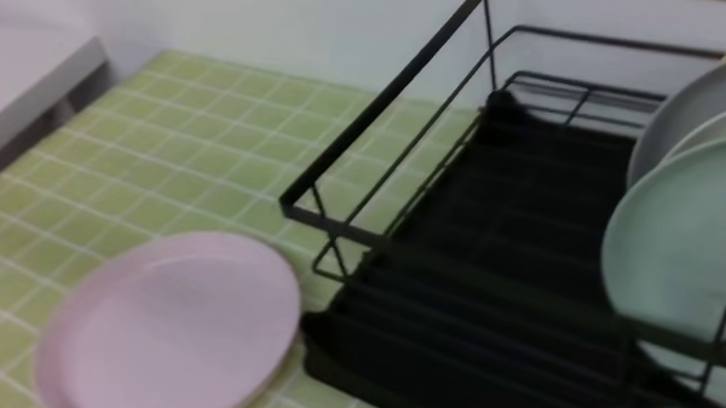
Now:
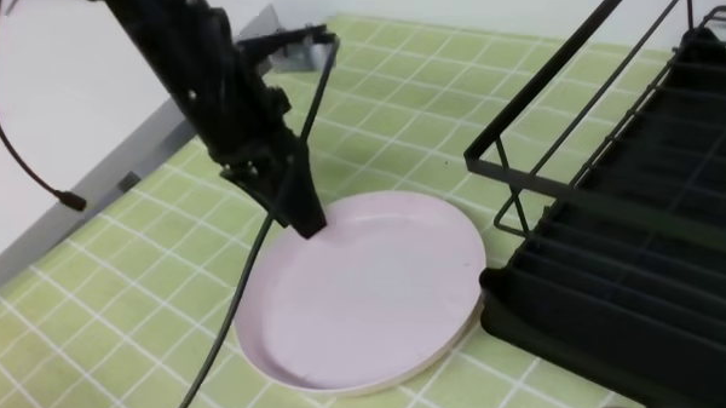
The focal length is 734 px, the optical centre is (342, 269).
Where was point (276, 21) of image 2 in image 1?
[102, 53]
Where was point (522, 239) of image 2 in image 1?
[340, 283]
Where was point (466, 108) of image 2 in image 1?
[293, 153]
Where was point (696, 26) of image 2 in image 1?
[498, 88]
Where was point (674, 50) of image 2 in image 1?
[480, 109]
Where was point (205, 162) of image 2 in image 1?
[18, 199]
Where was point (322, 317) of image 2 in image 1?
[141, 364]
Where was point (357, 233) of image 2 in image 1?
[181, 275]
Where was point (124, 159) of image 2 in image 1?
out of view
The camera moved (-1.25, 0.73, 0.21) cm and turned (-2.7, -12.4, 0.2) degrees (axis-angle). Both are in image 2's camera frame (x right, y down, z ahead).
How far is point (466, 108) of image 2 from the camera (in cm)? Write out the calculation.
Match in image 1: (293, 153)
Lens distortion: small
Corrected for the turn = (293, 153) rotated by (2.7, 12.4, -0.2) degrees = (453, 116)
Disparity in x = 453 − 466 = -13 px
Pixels from centre = 453 − 342 = 111 px
Depth = (focal length × move right − pixels from centre × move ahead) / disparity = (734 × (-1.25) − 111 × 0.21) / (-13) = (-917.5 − 23.31) / (-13) = -940.81 / (-13) = 72.4 cm
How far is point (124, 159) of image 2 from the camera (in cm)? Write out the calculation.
Match in image 1: out of view, so can't triangulate
Estimated depth ≈ 82.9 cm
